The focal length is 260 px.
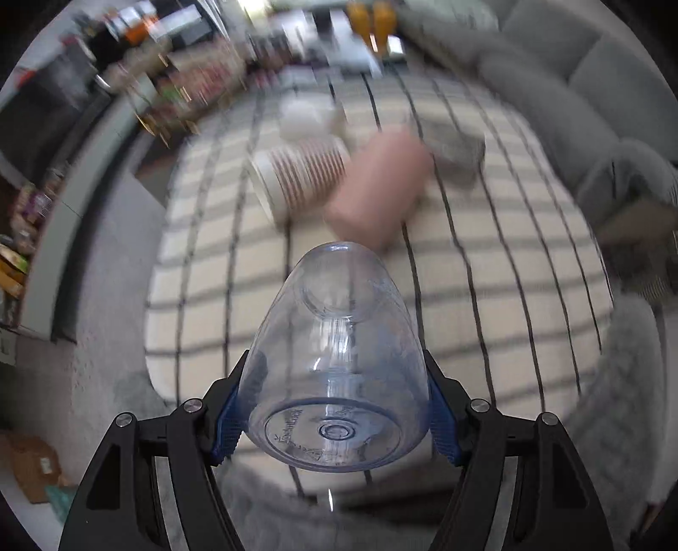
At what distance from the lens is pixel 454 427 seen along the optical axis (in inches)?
2.63

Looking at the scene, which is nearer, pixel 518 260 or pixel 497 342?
pixel 497 342

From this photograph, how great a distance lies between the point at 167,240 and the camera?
27.9 centimetres

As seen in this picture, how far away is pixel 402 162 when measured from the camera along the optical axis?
0.202 m

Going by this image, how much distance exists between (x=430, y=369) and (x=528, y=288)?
0.207m

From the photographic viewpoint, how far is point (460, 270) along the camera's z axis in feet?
0.764

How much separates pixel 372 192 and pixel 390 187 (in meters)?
0.016

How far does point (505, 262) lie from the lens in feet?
0.756

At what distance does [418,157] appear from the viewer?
0.669ft

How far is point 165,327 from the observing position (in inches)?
9.53

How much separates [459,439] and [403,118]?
1.259 feet

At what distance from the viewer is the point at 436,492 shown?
171 millimetres

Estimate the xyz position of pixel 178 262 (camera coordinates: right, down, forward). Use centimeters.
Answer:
(-18.5, -3.0, 26.6)

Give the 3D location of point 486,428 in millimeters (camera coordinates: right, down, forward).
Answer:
(45, 42, 61)

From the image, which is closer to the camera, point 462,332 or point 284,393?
point 284,393

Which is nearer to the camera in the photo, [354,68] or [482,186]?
[482,186]

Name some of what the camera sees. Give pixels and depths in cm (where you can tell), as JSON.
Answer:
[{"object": "clear plastic cup", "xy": [337, 365]}, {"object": "checked table", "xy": [487, 305], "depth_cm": 21.9}]

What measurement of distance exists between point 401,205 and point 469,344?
13.8 cm
